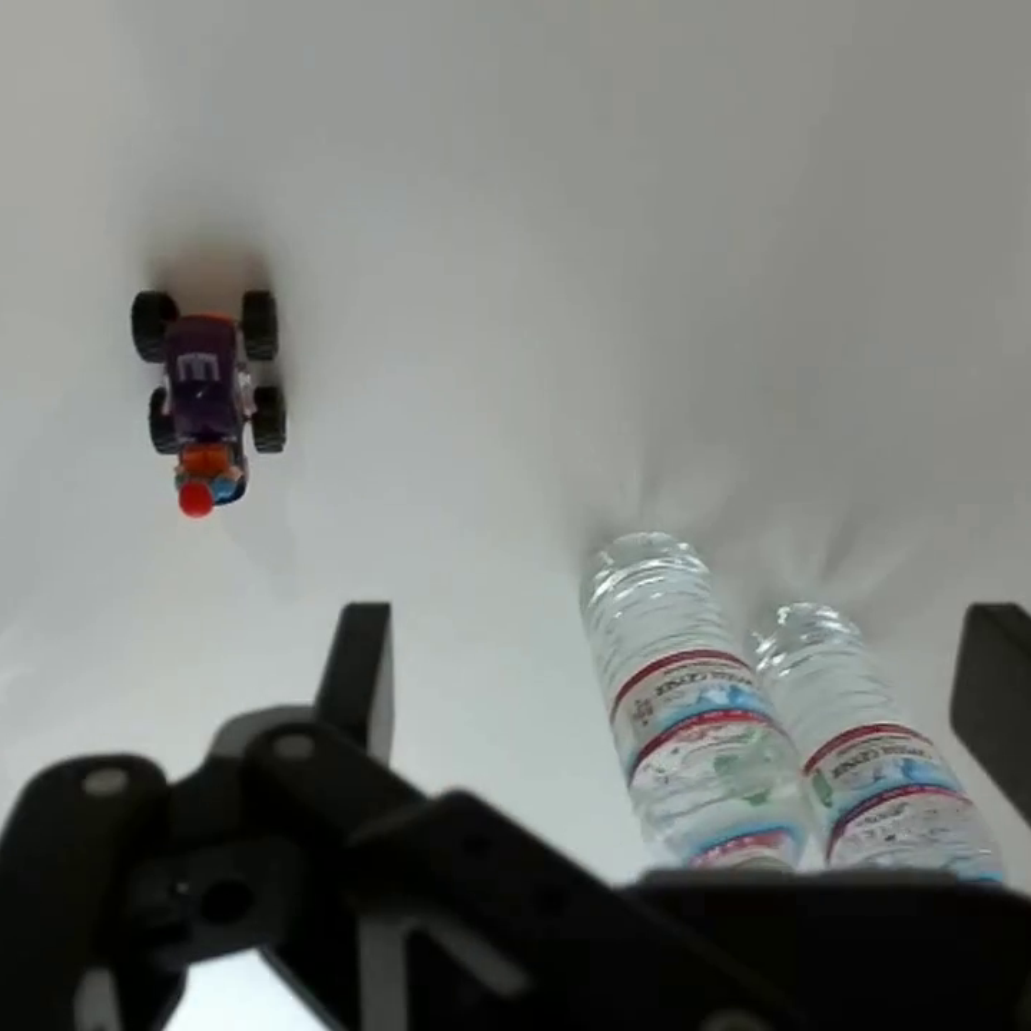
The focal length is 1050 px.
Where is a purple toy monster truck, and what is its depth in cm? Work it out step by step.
Location: (205, 403)
Opposite edges: (203, 313), (220, 504)
Size in pixels = √((220 − 203)² + (504 − 313)²) = 192 px
Real size ≈ 7.2 cm
Depth = focal length × real size / size in pixels = 1050 × 7.2 / 192 = 39.4 cm
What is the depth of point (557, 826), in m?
0.59
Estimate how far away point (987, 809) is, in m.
0.60
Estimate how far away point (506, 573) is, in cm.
50.1
